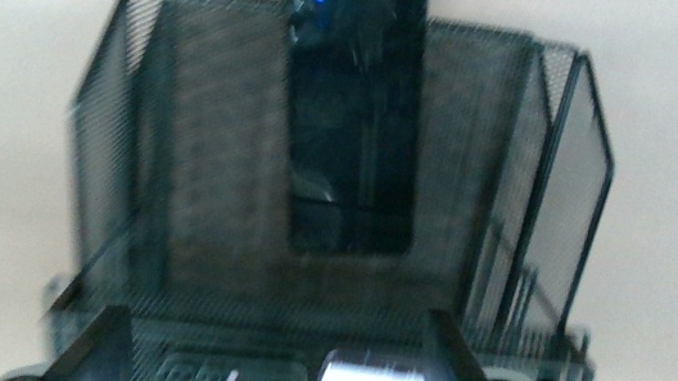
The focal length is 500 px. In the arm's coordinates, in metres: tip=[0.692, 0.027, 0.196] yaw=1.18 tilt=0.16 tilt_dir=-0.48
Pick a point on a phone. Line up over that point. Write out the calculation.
Phone: at (356, 26)
Where the gripper would land: (296, 182)
Offset right in the image ≈ 0.033 m
Offset up in the image ≈ 0.088 m
Image right, in the arm's axes = (cos(yaw), sin(yaw)) = (cos(1.18), sin(1.18)) = (0.381, 0.925)
Image up, in the arm's axes = (-sin(yaw), cos(yaw)) = (-0.925, 0.381)
Move = offset right * image right + offset up * image up = 0.033 * (0.381, 0.925) + 0.088 * (-0.925, 0.381) = (-0.069, 0.064) m
New position = tip + move = (0.692, 0.027) + (-0.069, 0.064) = (0.623, 0.091) m
Length of the move = sqrt((-0.069)^2 + 0.064^2) = 0.094 m
Lined up before the move (within 0.02 m)? 0.094 >= 0.02, so no
